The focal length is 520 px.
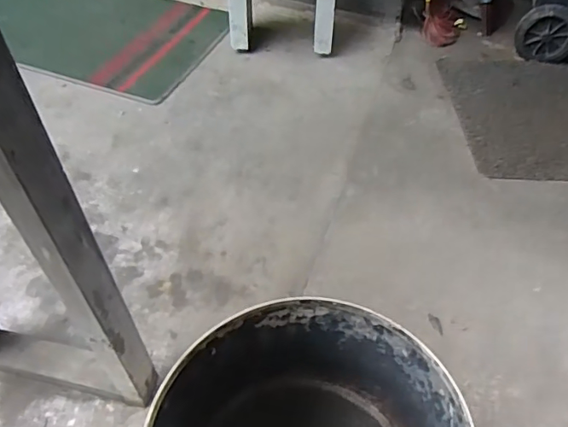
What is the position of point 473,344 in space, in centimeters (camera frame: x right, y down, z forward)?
(34.5, 23.8, 93.2)

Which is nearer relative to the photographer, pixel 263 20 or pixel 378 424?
pixel 378 424

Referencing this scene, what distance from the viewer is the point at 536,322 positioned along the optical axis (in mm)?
962

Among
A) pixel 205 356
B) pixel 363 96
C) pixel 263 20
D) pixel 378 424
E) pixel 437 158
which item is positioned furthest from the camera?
pixel 263 20

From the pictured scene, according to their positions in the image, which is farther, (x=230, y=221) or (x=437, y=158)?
(x=437, y=158)

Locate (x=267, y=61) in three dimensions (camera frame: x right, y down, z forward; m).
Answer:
(-0.045, -0.425, 1.459)

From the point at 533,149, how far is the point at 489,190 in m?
0.196

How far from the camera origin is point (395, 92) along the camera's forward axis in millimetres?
1396

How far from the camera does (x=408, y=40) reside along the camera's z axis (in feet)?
5.095

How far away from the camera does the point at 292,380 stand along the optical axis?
71.6 cm

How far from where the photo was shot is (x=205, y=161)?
1.206 meters

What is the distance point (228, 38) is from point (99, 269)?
104.1cm

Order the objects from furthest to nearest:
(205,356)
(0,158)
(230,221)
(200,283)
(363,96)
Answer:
(363,96) > (230,221) > (200,283) > (205,356) > (0,158)

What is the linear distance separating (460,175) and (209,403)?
2.712 feet

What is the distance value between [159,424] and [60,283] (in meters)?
0.192

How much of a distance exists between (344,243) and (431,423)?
523mm

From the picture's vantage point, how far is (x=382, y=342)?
584 mm

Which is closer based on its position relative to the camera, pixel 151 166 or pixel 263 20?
pixel 151 166

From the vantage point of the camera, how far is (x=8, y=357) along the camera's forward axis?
86.0 cm

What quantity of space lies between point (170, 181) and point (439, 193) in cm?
60.4

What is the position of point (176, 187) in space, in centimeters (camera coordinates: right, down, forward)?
(-23.5, -5.7, 115.4)

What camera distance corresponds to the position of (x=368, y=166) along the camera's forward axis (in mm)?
1213

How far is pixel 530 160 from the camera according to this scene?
124.0 centimetres
